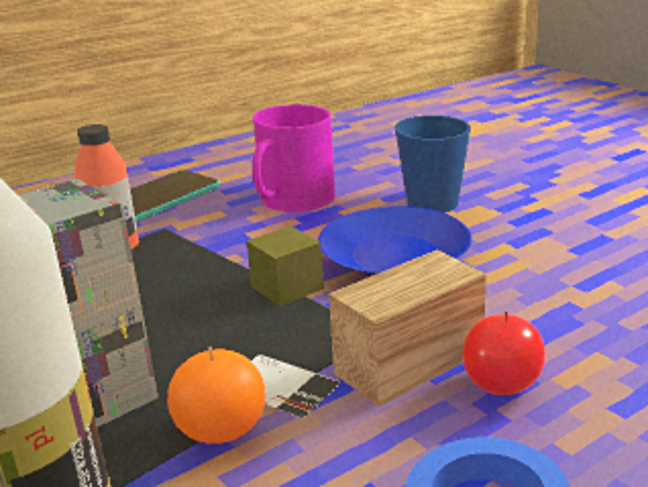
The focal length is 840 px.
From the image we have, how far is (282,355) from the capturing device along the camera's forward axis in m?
0.747

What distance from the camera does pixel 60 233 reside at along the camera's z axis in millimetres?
606

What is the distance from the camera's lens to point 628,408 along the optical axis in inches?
25.34

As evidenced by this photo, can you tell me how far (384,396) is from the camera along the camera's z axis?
0.671 m

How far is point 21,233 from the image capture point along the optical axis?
0.418 meters

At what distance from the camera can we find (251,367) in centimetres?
63.7

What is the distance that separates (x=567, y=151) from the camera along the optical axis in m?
1.171

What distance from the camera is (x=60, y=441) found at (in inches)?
17.83

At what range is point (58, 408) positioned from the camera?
44.7 centimetres
